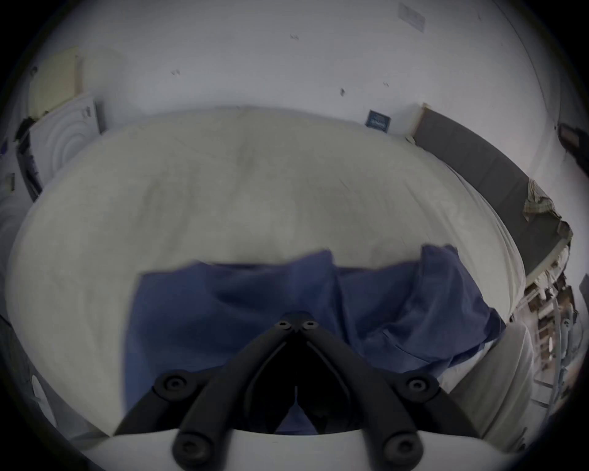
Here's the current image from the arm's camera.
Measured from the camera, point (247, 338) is 12.4 cm away.
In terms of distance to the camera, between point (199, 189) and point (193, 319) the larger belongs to point (199, 189).
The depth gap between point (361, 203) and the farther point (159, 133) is 8.8 cm.
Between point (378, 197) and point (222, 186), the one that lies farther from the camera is point (378, 197).
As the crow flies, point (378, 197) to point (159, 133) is 64.8 cm.
